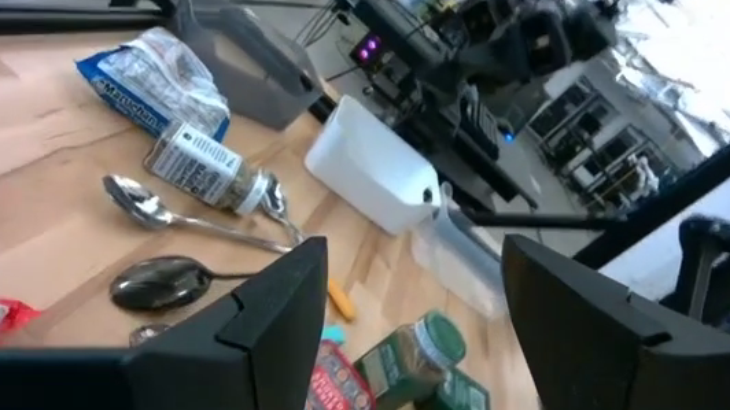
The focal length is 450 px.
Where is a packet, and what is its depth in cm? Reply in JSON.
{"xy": [148, 77], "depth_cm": 42.1}
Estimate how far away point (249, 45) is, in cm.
72.2
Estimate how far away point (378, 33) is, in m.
1.172
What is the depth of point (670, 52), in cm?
413.3
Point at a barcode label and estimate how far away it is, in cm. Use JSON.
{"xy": [198, 165], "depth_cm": 40.3}
